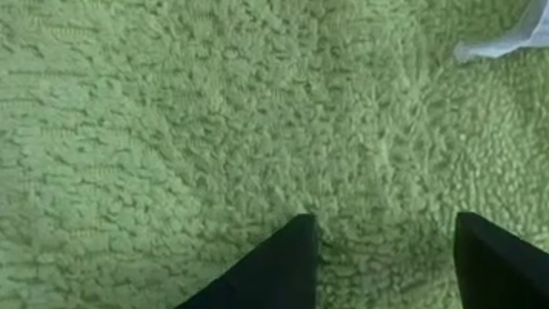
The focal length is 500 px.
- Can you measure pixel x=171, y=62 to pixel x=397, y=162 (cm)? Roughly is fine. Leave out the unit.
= 6
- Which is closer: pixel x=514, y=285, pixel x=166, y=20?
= pixel x=514, y=285
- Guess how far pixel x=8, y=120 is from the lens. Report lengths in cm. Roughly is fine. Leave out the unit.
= 11
